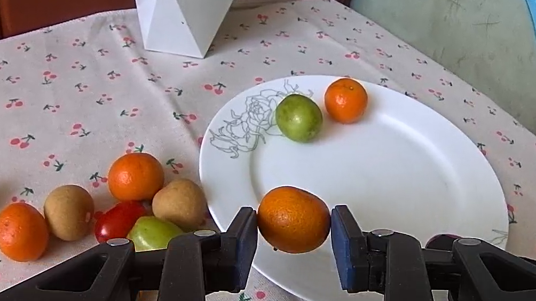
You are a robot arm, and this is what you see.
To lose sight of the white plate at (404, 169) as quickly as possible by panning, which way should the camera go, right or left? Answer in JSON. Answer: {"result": "left"}
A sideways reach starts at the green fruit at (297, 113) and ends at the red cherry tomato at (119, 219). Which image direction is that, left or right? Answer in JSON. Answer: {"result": "left"}
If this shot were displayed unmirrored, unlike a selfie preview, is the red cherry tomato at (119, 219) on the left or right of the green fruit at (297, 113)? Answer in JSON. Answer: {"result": "left"}
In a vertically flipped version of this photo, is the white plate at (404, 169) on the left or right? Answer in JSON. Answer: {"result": "right"}
